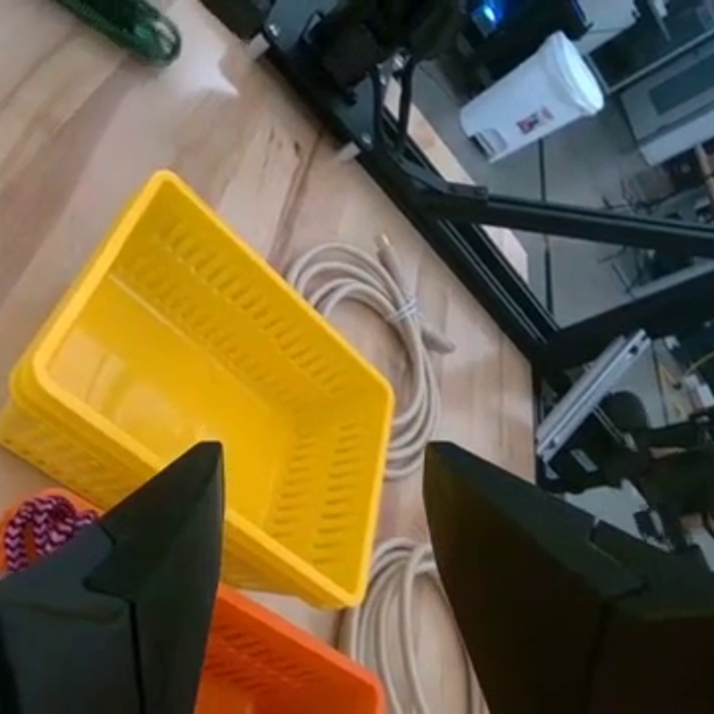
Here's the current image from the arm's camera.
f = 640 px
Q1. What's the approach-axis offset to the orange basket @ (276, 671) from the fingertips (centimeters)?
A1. 8.6

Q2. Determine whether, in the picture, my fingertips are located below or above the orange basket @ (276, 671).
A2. above

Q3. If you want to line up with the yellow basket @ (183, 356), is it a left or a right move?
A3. left

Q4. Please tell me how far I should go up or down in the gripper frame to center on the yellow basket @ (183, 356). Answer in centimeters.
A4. down by 4.7

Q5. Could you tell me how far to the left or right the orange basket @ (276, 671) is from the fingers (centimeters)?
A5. left by 0.8

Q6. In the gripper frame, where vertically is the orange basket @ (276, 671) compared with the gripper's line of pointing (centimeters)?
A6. down by 13.2

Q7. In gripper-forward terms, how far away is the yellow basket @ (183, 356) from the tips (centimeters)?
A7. 19.4

